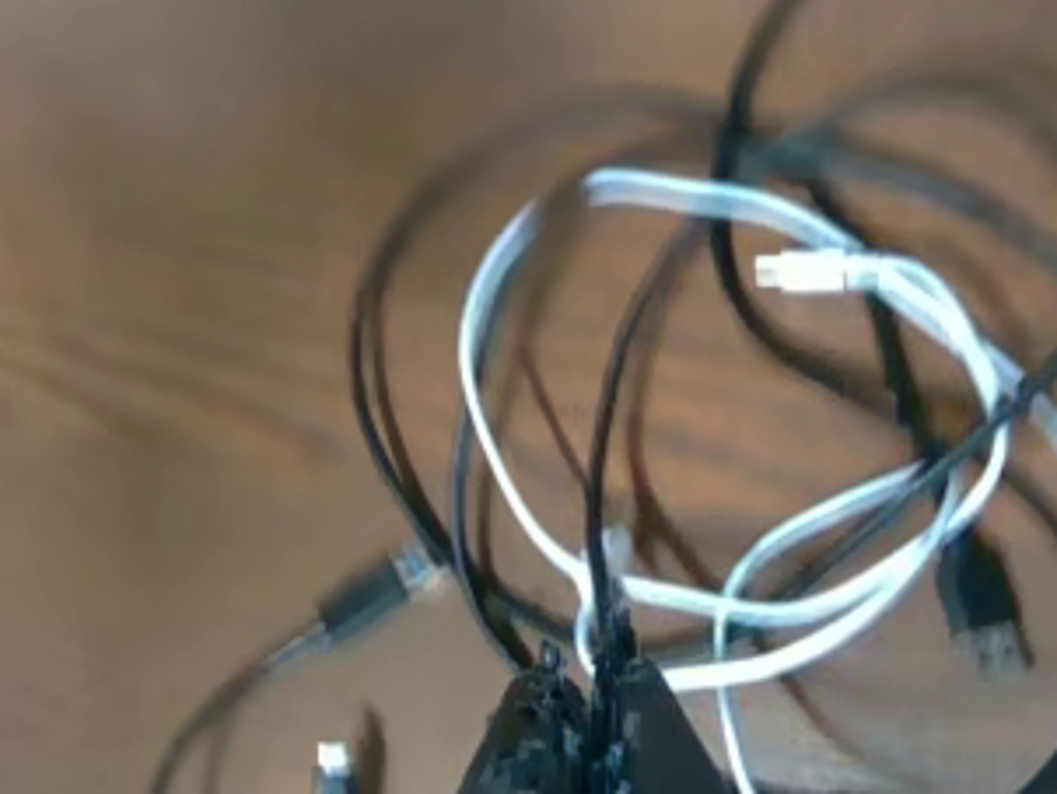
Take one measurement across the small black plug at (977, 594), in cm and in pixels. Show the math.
Real span ≈ 3.3 cm
Opposite edges: (962, 538), (1000, 676)
Span in pixels = √((1000 - 962)² + (676 - 538)²) = 143 px
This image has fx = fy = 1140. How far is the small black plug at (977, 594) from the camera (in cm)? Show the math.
Distance from the camera = focal length × real span / span in pixels = 1140 × 3.3 / 143 = 26.3 cm
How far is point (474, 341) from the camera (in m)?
0.350
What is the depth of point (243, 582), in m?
0.374
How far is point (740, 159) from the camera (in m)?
0.330
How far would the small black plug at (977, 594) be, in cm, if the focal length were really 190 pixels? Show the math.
Distance from the camera = focal length × real span / span in pixels = 190 × 3.3 / 143 = 4.4 cm
